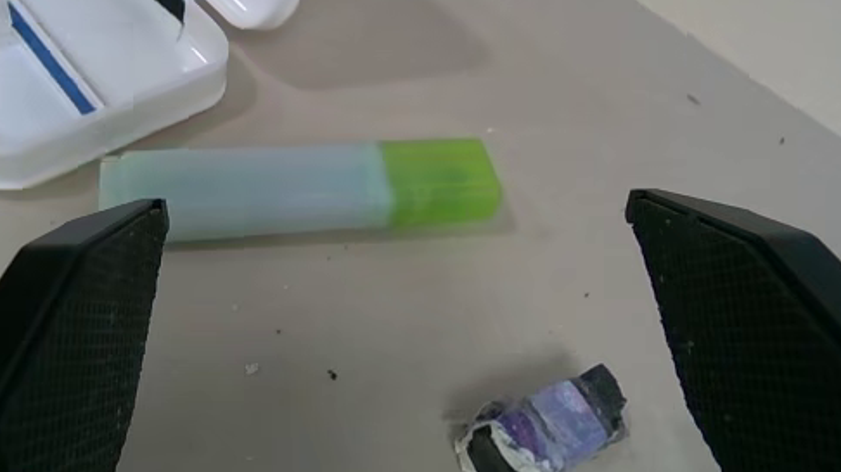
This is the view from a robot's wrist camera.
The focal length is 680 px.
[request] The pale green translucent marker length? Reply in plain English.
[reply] Around 108 millimeters long.
